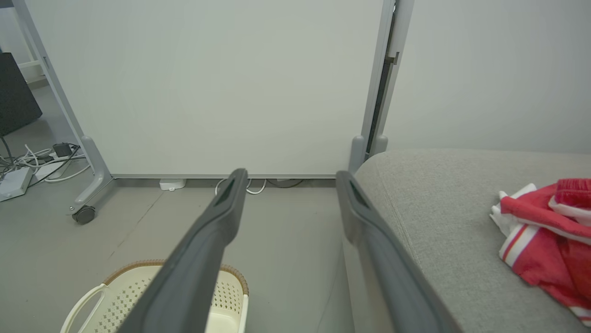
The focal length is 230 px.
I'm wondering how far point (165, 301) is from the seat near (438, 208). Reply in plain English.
The Euclidean distance from the seat near (438, 208) to point (165, 301) measures 35.3cm.

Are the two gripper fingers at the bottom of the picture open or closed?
Open

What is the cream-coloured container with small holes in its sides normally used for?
It is normally used for holding or carrying things such as laundry.

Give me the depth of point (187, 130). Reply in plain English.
Seen from the camera, point (187, 130) lies at a depth of 76.1cm.

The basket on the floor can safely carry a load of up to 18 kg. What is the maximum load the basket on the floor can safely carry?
The basket can safely carry up to 18 kg.

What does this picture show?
A gripper's two fingers point into a room with a white panel on a wheeled stand, a cream basket on a grey floor, and red and white fabric on a grey padded surface.

